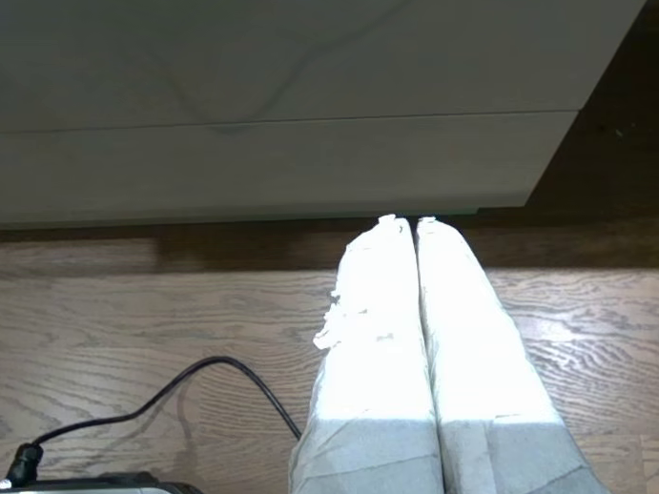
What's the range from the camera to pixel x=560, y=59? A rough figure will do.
0.55 metres

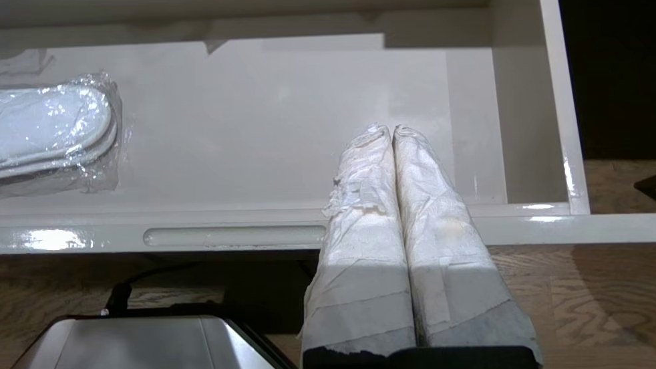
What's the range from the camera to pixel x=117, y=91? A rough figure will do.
0.55 metres

